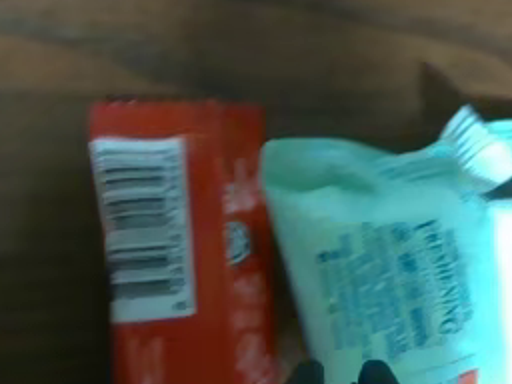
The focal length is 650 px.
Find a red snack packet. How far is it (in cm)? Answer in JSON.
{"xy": [173, 147], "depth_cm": 12.0}
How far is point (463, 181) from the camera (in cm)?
12.7
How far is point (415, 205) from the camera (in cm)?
12.0
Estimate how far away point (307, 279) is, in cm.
11.6
